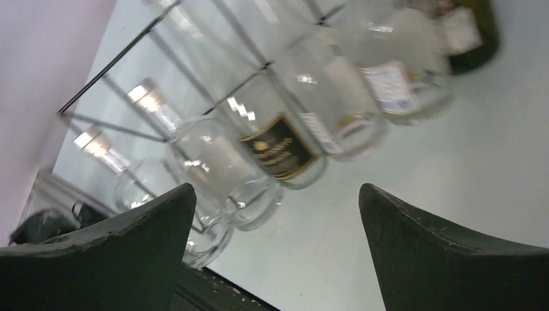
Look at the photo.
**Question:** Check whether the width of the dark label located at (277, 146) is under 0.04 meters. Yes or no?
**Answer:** no

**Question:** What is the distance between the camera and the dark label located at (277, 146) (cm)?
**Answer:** approx. 34.3 centimeters

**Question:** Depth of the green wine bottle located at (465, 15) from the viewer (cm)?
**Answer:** approx. 30.8 centimeters

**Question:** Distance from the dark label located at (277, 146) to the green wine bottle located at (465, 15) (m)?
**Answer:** approx. 0.258 meters

